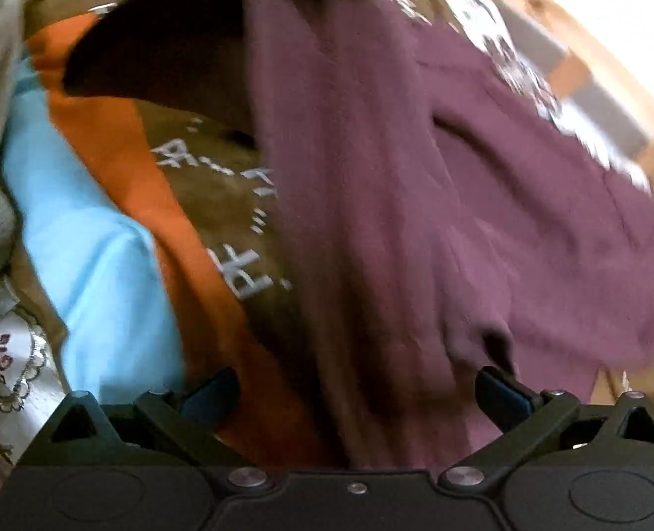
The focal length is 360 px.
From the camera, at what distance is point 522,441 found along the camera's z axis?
6.1 cm

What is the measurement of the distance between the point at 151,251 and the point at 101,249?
0.084 ft

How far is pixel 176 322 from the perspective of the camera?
16.7 centimetres

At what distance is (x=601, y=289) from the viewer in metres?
0.267

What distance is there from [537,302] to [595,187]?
17.6cm

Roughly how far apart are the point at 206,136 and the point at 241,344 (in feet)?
0.510

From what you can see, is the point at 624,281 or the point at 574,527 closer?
the point at 574,527

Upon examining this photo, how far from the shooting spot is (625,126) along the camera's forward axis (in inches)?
16.22

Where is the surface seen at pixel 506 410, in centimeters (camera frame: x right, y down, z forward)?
(5.5, 4.5, 9.9)

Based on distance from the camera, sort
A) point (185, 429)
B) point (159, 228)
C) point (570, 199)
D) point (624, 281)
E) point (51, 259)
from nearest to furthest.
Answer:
point (185, 429) < point (51, 259) < point (159, 228) < point (624, 281) < point (570, 199)

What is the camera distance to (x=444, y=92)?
0.323 metres

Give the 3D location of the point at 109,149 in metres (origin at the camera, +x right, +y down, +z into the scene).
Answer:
(-0.149, -0.080, 0.213)

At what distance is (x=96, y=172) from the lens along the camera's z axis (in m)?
0.203

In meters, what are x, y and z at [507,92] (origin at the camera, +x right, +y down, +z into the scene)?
(0.192, -0.193, 0.339)

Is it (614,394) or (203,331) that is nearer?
(203,331)

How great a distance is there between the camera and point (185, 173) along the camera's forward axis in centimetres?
22.7

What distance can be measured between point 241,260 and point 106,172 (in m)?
0.112

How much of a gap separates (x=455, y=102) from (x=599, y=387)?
29.0cm

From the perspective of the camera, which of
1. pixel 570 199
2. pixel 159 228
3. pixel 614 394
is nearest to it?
pixel 159 228

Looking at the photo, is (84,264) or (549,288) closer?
(84,264)

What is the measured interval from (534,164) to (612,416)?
1.050ft

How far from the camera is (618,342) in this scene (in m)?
0.243

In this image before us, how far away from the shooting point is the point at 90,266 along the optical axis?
13.8 cm
